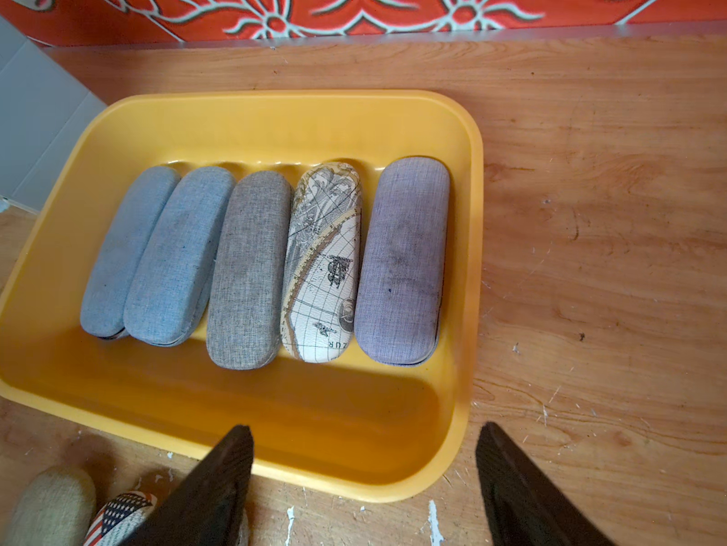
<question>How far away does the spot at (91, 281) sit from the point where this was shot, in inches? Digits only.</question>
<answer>11.2</answer>
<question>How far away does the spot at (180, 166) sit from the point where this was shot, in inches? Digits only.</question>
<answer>13.3</answer>
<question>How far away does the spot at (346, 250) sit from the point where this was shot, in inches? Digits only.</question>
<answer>9.4</answer>
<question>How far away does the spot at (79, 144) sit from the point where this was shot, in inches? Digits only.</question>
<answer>11.2</answer>
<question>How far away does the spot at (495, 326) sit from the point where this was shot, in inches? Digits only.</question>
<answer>9.3</answer>
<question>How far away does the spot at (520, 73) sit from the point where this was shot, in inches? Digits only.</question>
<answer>11.7</answer>
